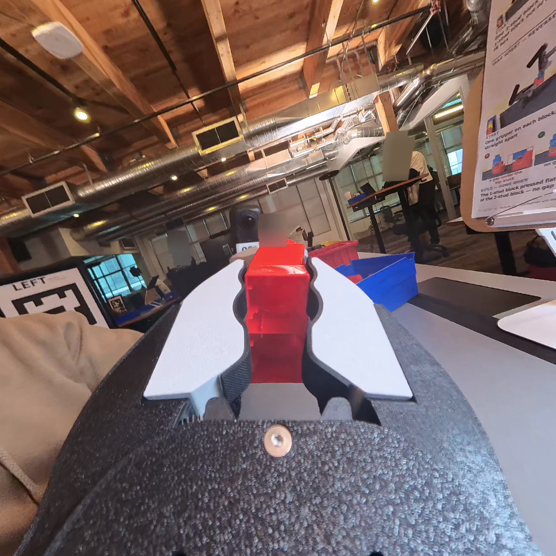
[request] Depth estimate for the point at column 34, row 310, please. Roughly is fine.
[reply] 67 centimeters
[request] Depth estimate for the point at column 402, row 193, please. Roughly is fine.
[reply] 320 centimeters
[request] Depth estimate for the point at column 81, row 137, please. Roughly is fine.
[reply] 337 centimeters
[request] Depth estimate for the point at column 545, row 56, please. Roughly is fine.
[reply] 26 centimeters
